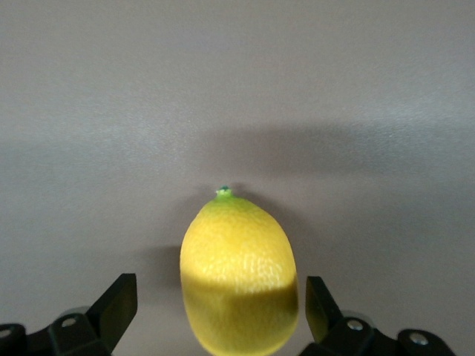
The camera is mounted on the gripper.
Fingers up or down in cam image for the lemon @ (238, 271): Up.
